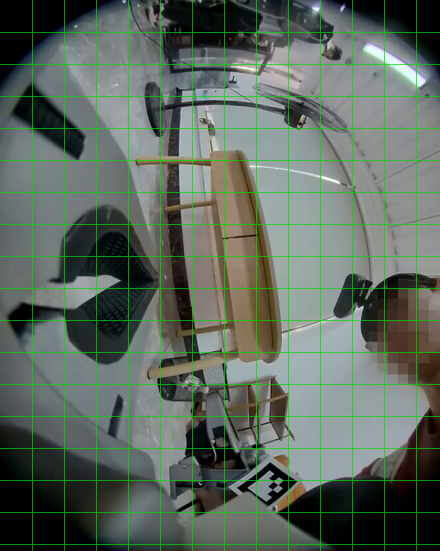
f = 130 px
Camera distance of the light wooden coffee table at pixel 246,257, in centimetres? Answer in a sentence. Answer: That's 39.3 centimetres.
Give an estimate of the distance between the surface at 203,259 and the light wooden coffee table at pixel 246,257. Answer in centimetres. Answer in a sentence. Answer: That's roughly 55.7 centimetres.
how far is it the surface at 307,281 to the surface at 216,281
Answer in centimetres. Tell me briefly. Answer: Looks like 95.8 centimetres.
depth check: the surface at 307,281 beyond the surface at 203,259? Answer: Yes.
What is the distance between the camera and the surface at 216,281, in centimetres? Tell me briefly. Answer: Looks like 91.6 centimetres.
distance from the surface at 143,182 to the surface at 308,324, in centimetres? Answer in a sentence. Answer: I'd say 177.5 centimetres.
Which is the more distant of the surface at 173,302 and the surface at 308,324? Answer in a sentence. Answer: My answer is the surface at 308,324.
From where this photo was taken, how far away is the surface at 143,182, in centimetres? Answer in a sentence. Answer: The surface at 143,182 sits about 47.7 centimetres away.
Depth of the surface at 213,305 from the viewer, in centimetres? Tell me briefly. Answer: Depth: 91.3 centimetres.
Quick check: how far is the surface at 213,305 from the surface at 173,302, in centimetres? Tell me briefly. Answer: Looks like 28.3 centimetres.
